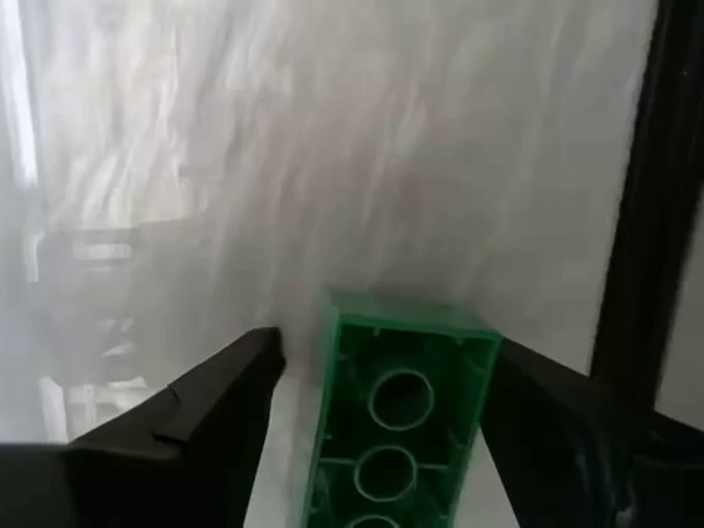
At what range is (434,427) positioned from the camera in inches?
3.93

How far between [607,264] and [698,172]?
3.1 cm

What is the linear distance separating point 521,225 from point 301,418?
7.2 centimetres

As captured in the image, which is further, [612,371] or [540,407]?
[612,371]

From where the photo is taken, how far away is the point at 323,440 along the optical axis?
0.305 ft

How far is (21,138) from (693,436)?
0.123 m

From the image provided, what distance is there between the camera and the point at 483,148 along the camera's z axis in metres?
0.112

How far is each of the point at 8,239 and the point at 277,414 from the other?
0.072m

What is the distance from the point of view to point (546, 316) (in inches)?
4.95

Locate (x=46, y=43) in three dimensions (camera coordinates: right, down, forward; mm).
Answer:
(-60, -43, 88)

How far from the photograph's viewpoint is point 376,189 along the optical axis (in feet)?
0.356

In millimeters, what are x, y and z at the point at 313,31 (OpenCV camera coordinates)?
(-8, -48, 98)

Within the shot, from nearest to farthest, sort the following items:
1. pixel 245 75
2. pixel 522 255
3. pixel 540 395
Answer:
pixel 540 395
pixel 245 75
pixel 522 255

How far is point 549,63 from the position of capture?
4.37 inches

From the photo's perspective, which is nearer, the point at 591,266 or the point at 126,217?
the point at 126,217

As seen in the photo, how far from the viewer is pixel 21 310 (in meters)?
0.097

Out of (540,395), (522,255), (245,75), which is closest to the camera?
(540,395)

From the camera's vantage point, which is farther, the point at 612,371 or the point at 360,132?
the point at 612,371

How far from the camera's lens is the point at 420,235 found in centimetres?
11.3

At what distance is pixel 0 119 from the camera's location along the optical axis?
0.089 meters

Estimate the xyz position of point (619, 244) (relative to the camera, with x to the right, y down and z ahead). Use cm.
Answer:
(6.7, -0.5, 12.5)
